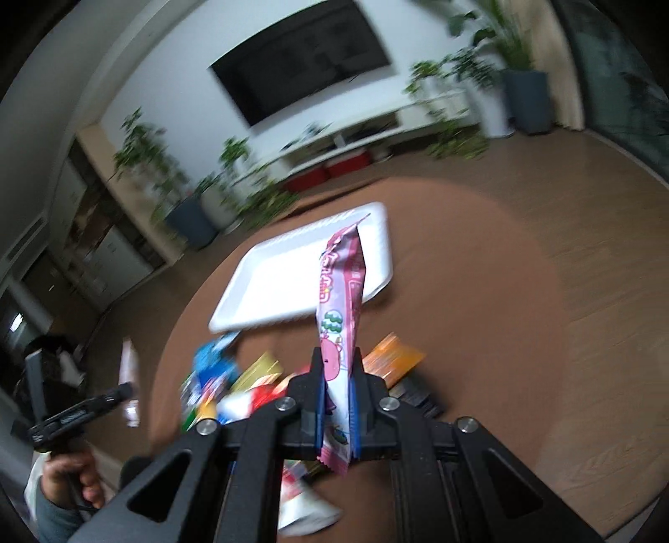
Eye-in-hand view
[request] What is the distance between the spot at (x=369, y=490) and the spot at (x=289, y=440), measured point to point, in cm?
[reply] 16.6 centimeters
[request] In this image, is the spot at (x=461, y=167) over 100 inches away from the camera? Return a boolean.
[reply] False
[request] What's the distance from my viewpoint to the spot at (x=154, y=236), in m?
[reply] 2.470 meters
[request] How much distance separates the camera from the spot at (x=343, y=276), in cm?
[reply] 10.7 centimeters
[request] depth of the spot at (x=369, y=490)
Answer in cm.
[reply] 16.5 centimeters
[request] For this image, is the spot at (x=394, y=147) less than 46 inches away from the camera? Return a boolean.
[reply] False
